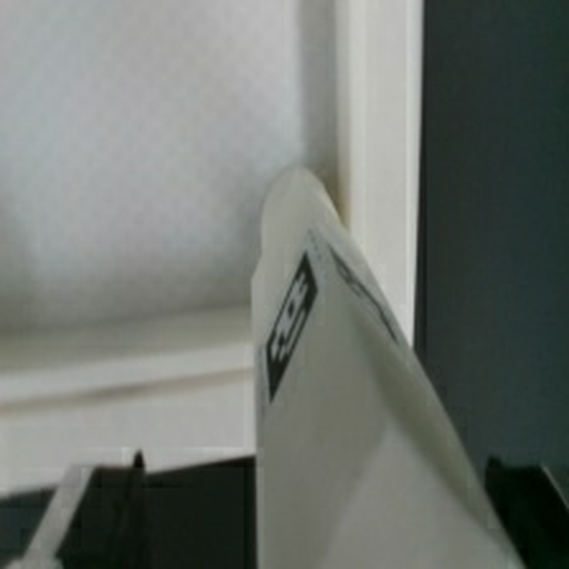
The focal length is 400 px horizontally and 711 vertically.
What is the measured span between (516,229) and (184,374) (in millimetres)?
162

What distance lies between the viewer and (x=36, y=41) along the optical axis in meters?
0.160

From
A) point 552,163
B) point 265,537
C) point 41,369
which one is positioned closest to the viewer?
point 265,537

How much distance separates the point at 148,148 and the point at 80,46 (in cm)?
3.3

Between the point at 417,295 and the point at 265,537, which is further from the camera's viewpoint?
the point at 417,295

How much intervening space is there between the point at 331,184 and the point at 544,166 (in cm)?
10.4

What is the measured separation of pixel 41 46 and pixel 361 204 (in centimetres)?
13.2

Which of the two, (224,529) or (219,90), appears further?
(224,529)

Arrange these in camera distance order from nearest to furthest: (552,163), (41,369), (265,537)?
(265,537) < (41,369) < (552,163)

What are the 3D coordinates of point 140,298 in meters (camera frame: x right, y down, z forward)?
(-0.068, 0.005, 0.184)

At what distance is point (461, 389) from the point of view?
21.1 cm

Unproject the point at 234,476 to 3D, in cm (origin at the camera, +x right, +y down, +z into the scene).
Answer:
(-2.8, 5.7, 20.7)

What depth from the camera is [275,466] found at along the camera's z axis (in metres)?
0.085

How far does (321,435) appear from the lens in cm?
7.3

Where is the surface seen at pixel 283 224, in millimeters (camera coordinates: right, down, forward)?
(-2, -11, 136)

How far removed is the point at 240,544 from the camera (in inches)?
8.46

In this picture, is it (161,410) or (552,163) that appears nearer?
(161,410)

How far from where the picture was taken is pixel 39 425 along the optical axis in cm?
16.5

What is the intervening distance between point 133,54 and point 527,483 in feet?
0.517

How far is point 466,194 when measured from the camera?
191 millimetres

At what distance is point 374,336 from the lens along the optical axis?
8.0 centimetres

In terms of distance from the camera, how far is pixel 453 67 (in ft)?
0.589

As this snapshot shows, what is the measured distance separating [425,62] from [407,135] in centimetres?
3.5
